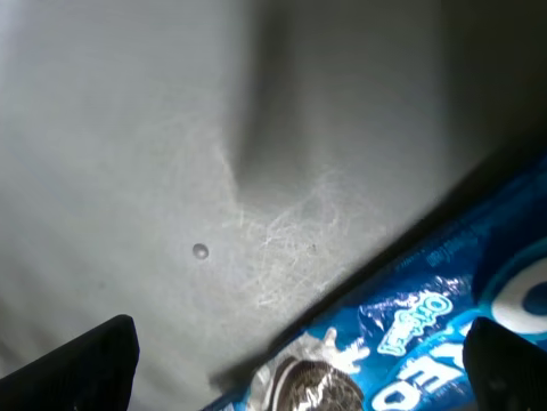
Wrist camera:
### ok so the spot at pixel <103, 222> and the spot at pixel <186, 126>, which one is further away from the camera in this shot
The spot at pixel <103, 222>.

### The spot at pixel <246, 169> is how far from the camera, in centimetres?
13.1 cm.

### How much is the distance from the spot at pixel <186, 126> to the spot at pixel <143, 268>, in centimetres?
6.6 cm.

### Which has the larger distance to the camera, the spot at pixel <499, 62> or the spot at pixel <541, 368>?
The spot at pixel <499, 62>.

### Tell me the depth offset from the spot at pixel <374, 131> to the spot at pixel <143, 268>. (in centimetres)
4.5 cm.

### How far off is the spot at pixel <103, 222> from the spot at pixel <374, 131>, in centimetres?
11.3 cm.

